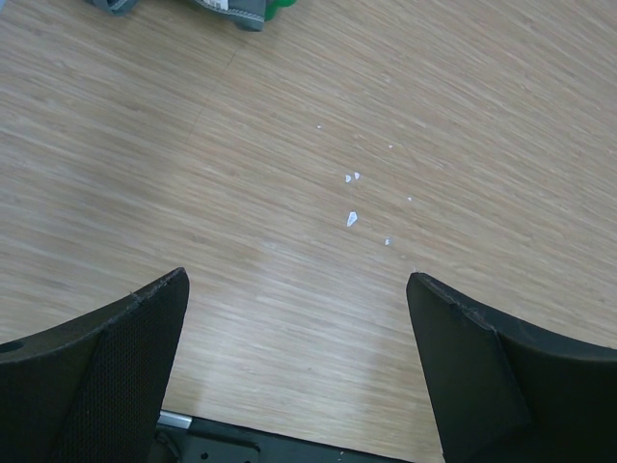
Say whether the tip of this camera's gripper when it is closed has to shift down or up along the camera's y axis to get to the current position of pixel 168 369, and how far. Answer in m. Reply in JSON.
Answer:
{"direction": "down", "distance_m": 0.028}

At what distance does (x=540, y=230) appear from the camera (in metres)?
0.457

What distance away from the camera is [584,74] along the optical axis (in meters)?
0.483

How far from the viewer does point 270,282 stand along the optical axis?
36.3cm

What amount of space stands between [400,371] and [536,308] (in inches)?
7.66

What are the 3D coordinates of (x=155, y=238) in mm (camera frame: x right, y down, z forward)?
(-136, 5, 334)

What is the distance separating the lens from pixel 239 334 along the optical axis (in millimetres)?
353

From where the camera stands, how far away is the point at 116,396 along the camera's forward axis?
9.1 cm

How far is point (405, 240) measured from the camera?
0.404m

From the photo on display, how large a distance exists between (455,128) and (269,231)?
9.52 inches

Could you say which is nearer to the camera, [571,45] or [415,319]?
[415,319]

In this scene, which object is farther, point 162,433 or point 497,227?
point 497,227

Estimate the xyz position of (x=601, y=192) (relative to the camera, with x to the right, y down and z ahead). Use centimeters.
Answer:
(38.0, -5.4, 48.8)

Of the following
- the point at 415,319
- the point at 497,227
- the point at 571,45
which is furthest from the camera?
the point at 571,45

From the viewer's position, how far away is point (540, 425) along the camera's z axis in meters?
0.068

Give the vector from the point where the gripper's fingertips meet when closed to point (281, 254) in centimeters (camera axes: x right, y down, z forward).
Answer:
(-2.3, 0.2, 21.7)

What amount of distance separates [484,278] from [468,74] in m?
0.234

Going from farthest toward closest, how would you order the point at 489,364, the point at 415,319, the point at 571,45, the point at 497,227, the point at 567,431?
the point at 571,45
the point at 497,227
the point at 415,319
the point at 489,364
the point at 567,431

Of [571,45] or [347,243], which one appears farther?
[571,45]

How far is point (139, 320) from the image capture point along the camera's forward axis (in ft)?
0.338

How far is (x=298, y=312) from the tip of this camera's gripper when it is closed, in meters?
0.228

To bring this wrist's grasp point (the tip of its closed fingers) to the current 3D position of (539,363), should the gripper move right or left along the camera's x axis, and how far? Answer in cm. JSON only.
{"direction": "right", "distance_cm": 4.5}

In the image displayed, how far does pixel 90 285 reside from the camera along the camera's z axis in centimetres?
31.8

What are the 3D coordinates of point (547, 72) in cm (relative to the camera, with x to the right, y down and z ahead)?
(29.5, -20.0, 46.5)

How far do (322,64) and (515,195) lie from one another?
272mm

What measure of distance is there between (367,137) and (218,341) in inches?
9.88

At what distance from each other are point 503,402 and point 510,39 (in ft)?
1.638
